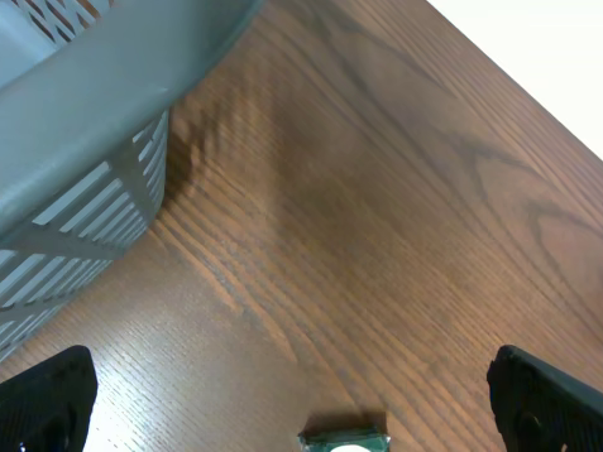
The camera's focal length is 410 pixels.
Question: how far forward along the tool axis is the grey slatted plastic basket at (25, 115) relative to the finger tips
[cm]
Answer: 1.1 centimeters

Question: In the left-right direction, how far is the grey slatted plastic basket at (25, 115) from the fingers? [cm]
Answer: left 5.1 centimeters

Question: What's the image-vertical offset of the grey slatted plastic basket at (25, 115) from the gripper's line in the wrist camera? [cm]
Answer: up 5.6 centimeters

